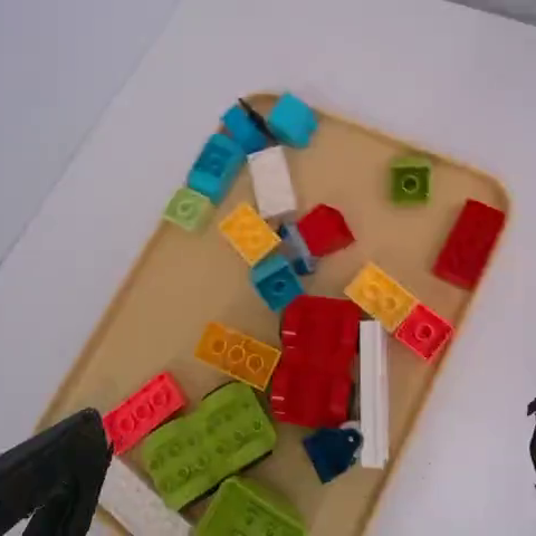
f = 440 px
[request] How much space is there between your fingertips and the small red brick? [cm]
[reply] 24.0
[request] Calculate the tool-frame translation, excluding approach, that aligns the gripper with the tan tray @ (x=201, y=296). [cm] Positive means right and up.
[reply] -10.0, -11.1
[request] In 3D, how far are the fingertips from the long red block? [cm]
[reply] 27.0
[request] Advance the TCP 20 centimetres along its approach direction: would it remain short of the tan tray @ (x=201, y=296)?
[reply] yes
